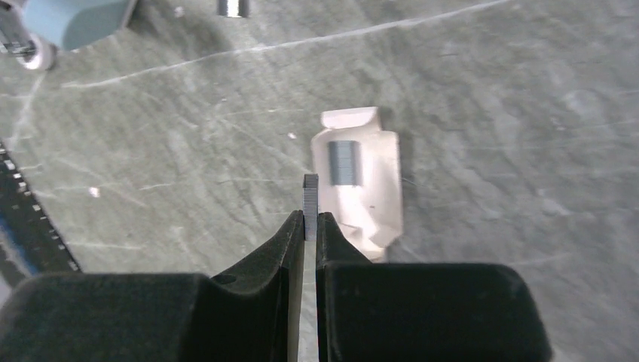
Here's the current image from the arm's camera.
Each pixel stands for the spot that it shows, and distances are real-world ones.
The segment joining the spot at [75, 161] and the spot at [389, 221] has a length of 24.7 cm.
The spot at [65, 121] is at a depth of 24.7 cm.
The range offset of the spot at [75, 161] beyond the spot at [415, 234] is 7.6 cm.
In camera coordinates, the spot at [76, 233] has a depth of 28.0 cm.
